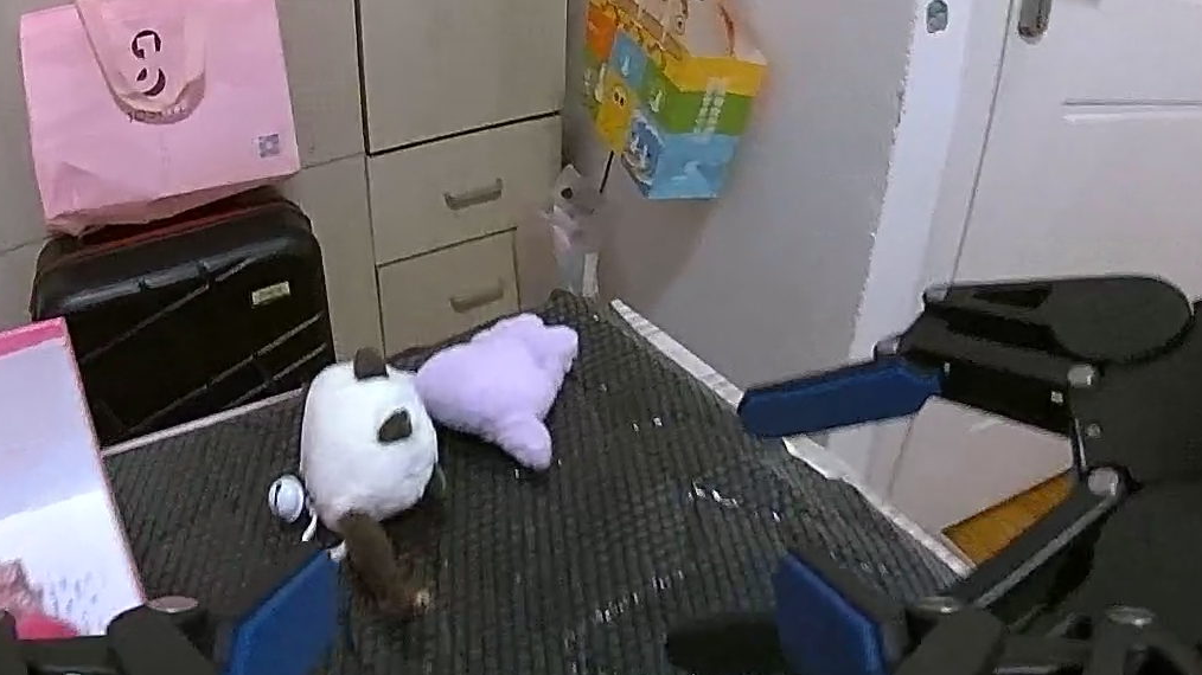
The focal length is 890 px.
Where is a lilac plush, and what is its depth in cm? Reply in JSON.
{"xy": [507, 385], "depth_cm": 47.9}
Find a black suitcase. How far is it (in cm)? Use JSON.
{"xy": [193, 308], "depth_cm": 95.8}
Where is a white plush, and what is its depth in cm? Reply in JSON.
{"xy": [371, 450], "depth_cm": 40.9}
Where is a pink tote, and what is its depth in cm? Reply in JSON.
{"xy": [158, 95], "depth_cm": 92.0}
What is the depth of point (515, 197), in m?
1.440
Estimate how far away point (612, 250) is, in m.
1.428
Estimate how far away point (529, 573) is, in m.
0.416
